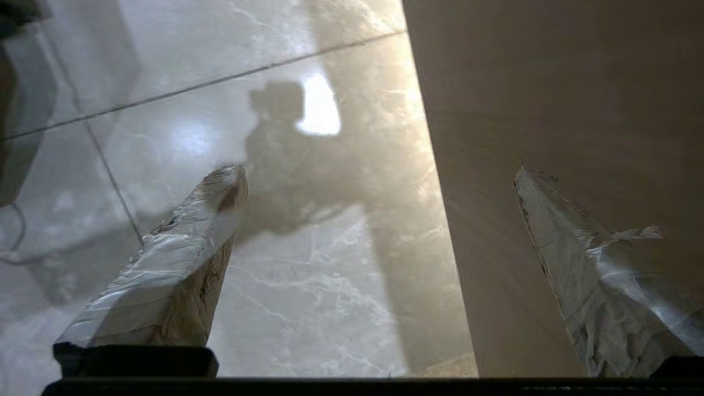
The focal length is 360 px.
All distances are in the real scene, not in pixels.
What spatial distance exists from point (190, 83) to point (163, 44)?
58 millimetres

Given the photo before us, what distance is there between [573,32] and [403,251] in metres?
0.481

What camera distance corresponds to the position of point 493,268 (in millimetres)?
256

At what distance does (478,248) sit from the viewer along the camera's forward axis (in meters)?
0.279

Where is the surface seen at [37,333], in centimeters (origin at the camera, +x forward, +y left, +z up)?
(54.4, 49.3, -20.7)

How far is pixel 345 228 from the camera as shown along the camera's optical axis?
55.9cm

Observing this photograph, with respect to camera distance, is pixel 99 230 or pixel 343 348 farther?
pixel 343 348

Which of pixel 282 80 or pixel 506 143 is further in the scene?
pixel 282 80

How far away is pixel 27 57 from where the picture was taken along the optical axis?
44.9 cm

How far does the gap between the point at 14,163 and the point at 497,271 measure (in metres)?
0.623

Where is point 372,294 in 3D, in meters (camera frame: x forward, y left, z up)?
(0.592, -0.034, -0.158)

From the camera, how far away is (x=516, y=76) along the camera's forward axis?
0.548 ft

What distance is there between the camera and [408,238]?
1.898 ft

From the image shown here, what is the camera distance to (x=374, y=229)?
22.29 inches

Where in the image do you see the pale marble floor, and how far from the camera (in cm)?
[308,286], 57.4 cm

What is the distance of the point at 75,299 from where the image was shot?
1.764 feet

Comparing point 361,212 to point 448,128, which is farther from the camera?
point 361,212

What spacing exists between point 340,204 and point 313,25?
0.856 feet
